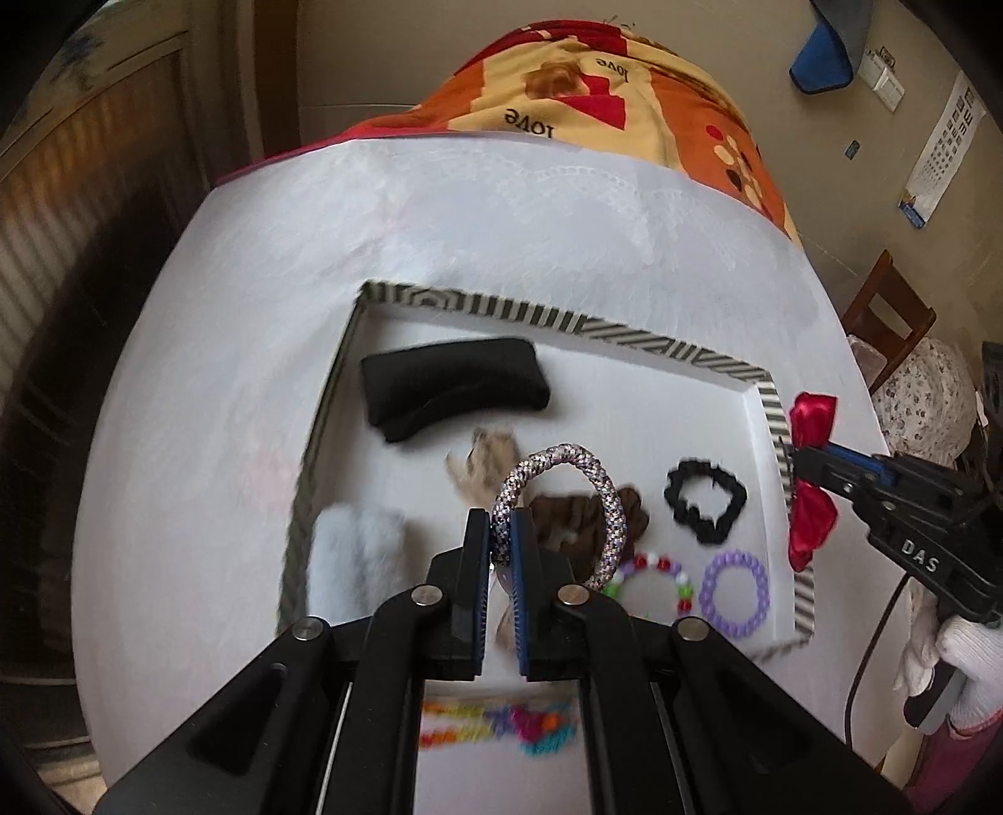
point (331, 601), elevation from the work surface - 0.04 m.
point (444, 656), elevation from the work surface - 0.13 m.
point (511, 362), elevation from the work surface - 0.03 m.
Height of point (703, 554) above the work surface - 0.00 m.
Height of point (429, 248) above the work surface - 0.02 m.
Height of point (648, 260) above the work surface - 0.03 m.
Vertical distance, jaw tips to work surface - 0.08 m.
